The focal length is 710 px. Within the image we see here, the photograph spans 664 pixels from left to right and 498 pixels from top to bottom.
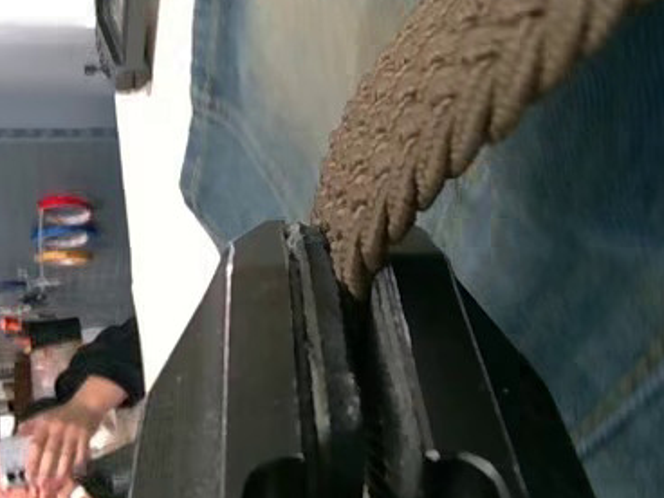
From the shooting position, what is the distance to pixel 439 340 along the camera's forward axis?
6.7cm

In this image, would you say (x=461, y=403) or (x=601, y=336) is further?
(x=601, y=336)

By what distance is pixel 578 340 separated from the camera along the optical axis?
12.1 cm

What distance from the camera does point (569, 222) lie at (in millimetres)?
119

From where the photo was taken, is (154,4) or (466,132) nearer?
(466,132)

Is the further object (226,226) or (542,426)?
(226,226)

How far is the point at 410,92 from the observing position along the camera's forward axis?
7.2 centimetres

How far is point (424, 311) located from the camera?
69mm

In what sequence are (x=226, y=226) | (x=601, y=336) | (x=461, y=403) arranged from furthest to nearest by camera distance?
(x=226, y=226)
(x=601, y=336)
(x=461, y=403)

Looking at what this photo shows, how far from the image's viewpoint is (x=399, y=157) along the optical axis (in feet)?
0.23

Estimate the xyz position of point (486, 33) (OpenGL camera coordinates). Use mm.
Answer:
(14, 20, -65)

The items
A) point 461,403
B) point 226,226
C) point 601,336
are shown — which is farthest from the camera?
point 226,226

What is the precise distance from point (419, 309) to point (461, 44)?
0.03 m

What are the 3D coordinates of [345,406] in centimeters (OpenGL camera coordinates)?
(0.1, -1.3, -6.1)

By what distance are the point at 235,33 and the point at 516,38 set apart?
31.9cm

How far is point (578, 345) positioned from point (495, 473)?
2.66 inches

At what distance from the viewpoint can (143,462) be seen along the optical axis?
0.06 meters

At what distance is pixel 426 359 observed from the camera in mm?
65

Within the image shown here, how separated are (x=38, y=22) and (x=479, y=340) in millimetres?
863

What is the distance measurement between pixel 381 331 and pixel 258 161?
0.28 metres

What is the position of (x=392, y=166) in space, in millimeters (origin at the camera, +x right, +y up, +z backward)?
(6, 8, -71)

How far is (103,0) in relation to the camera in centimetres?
60.0
